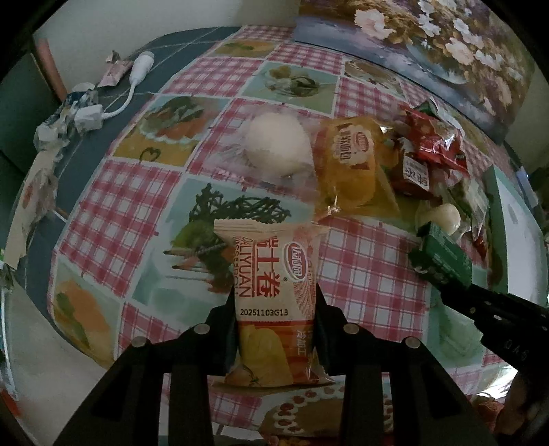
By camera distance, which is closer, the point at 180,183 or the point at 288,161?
the point at 288,161

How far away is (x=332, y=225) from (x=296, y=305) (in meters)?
0.09

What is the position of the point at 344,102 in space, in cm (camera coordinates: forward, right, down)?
(22.2, 9.2, -17.2)

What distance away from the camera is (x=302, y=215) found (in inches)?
6.52

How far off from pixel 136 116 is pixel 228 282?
25.3cm

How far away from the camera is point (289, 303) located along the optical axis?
0.09 m

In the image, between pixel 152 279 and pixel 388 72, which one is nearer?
pixel 152 279

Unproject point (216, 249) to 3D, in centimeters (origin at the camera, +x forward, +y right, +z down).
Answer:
(15.3, -4.2, 1.0)

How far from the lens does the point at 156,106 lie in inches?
8.29

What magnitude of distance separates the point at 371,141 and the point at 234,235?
0.12m

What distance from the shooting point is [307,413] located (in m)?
0.11

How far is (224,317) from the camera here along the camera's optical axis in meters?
0.09

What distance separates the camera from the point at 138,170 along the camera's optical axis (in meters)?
0.17

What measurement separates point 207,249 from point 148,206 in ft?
0.23

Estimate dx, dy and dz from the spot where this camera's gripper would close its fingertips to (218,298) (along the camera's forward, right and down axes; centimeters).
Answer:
(0.9, -3.8, 1.0)

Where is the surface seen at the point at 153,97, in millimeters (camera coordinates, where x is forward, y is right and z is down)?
(218, -172, -198)

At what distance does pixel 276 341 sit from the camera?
84 millimetres

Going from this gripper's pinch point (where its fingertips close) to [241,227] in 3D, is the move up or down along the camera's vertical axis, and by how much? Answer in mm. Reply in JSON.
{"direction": "up", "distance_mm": 39}

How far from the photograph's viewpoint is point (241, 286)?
9.1 cm

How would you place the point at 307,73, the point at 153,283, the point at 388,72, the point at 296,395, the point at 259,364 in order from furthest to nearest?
the point at 388,72 > the point at 307,73 > the point at 153,283 > the point at 296,395 > the point at 259,364

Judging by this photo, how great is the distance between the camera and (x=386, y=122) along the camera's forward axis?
0.22m

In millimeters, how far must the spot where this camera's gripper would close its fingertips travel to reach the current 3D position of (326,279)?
44

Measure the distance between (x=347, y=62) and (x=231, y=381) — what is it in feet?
1.51

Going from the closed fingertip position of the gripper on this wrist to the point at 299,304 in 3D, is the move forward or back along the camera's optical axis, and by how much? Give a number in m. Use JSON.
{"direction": "back", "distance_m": 0.041}

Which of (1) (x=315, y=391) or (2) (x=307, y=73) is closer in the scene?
(1) (x=315, y=391)

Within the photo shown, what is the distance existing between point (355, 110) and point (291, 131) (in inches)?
5.38

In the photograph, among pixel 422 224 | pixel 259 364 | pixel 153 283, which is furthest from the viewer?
pixel 422 224
